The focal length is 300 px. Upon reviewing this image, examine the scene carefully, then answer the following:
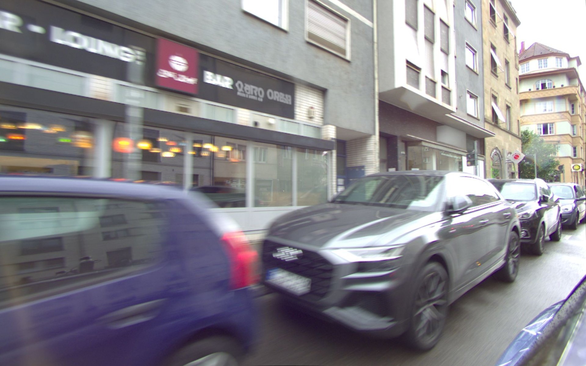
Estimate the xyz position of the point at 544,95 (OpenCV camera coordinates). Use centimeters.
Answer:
(3738, -1189, 4426)

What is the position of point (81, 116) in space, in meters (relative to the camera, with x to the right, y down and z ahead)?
(-3.60, -1.06, 5.26)

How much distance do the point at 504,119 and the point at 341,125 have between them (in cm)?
1834

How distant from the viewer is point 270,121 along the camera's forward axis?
26.3 feet

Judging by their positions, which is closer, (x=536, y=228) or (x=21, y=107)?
(x=21, y=107)

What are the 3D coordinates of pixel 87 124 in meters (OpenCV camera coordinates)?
(-3.53, -0.93, 5.31)

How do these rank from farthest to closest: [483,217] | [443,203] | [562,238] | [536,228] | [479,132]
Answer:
[479,132], [562,238], [536,228], [483,217], [443,203]

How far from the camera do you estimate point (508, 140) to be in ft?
73.1

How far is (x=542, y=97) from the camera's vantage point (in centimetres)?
4506

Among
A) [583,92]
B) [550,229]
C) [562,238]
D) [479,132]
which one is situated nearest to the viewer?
[550,229]

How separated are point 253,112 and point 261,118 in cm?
28

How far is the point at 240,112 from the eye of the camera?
746cm

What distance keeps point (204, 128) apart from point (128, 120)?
55.0 inches

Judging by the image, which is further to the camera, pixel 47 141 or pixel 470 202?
pixel 47 141

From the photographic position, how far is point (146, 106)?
6078 mm

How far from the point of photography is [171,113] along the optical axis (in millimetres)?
5919

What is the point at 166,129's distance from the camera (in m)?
6.50

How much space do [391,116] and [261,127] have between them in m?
6.45

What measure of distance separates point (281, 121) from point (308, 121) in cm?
105

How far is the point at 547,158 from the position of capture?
95.4 feet

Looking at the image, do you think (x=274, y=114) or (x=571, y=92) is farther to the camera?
(x=571, y=92)

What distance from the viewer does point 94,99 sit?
5.06 metres

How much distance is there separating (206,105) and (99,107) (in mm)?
2281
